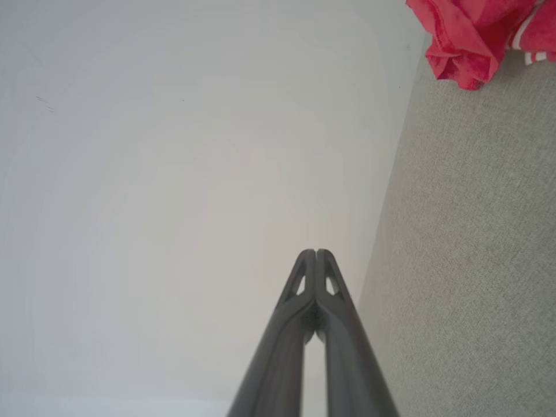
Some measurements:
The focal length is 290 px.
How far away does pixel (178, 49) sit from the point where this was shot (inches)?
19.9
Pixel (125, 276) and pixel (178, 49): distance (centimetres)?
51.3
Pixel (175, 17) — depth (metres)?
0.483
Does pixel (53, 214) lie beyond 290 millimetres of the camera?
yes
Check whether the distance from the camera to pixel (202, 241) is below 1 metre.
yes
